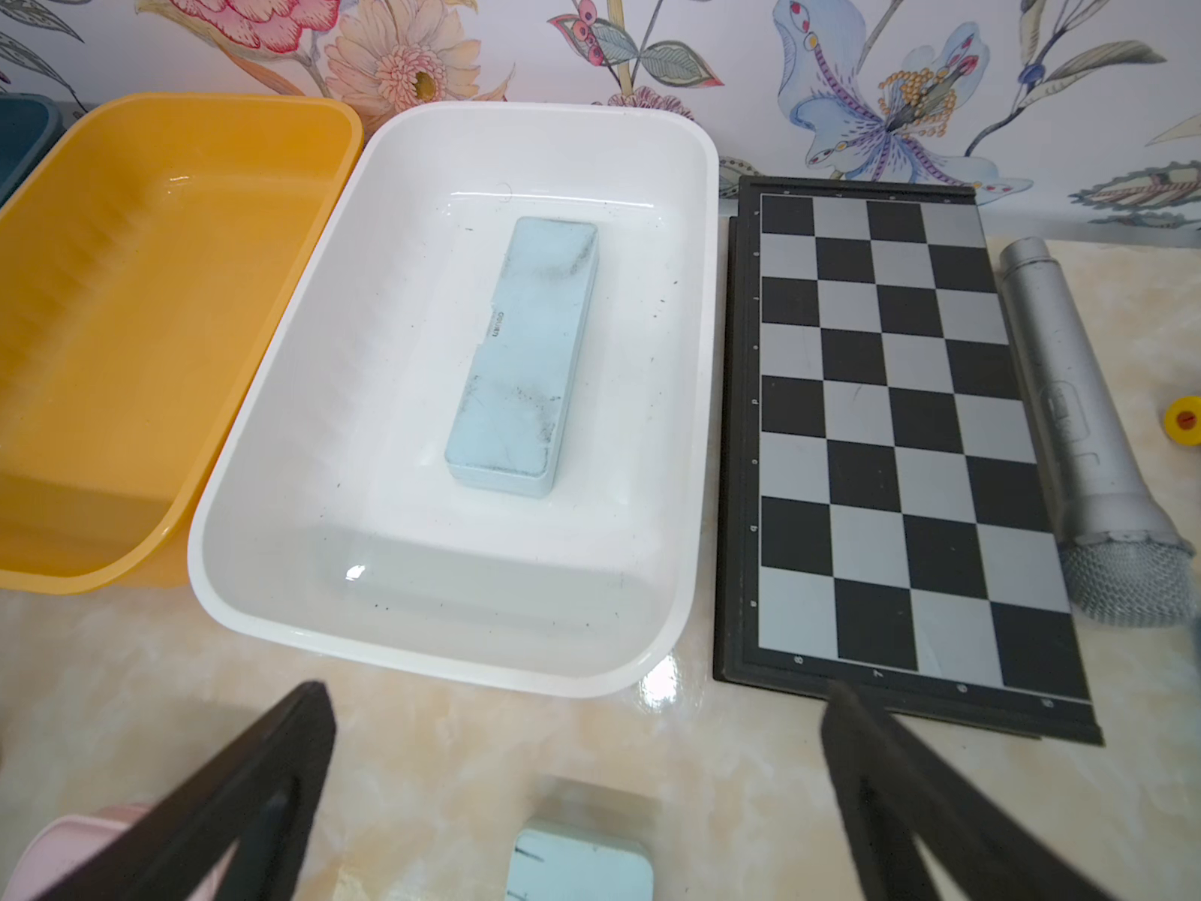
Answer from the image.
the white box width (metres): 0.25
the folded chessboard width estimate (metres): 0.16
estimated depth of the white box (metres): 0.32
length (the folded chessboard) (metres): 0.32
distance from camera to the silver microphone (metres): 0.29
